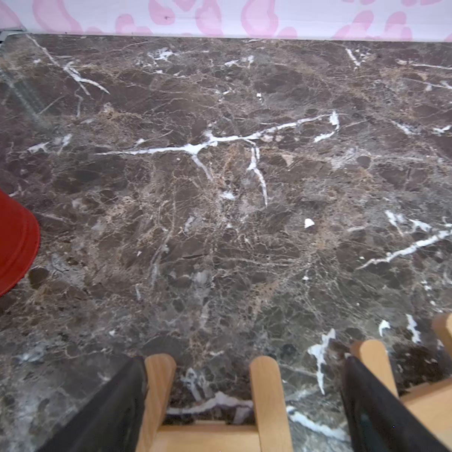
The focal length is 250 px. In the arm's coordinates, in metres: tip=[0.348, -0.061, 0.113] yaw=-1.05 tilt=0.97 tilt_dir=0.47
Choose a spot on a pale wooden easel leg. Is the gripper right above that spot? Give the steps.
Pale wooden easel leg: at (267, 391)
Spot straight below the gripper: (233, 370)
Gap right in the picture: about 0.019 m
Gap up in the picture: about -0.011 m
Picture right, in the arm's axes = (cos(yaw), sin(yaw)) = (cos(-1.05), sin(-1.05)) = (0.498, -0.867)
Picture up, in the arm's axes = (-sin(yaw), cos(yaw)) = (0.867, 0.498)
Move = gap right * picture right + gap up * picture up = 0.019 * (0.498, -0.867) + (-0.011) * (0.867, 0.498) = (0.000, -0.022) m
New position = tip + move = (0.348, -0.061) + (0.000, -0.022) = (0.348, -0.083) m
Distance to move = sqrt(0.000^2 + (-0.022)^2) = 0.022 m
Lined up (within 0.02 m)? 0.022 >= 0.02, so no
